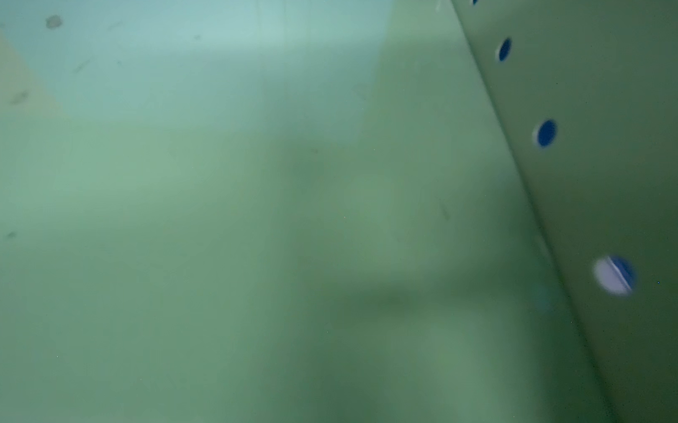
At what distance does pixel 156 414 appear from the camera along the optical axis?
0.270 ft

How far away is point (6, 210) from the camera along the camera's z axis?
0.457 ft

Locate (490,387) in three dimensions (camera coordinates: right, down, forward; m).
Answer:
(0.040, 0.044, 0.082)

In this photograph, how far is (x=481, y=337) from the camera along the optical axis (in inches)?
7.17

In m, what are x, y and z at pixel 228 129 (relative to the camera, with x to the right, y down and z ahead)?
(-0.066, -0.046, 0.159)

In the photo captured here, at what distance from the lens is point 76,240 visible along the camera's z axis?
0.458ft

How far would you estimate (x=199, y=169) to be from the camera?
0.152 m

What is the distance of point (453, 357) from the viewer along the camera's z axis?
0.177m

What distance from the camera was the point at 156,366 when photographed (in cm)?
8.2

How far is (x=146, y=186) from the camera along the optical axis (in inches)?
5.84

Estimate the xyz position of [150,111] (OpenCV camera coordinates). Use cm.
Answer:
(-11.6, -5.7, 15.9)

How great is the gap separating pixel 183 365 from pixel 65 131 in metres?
0.150

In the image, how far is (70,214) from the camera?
142 mm
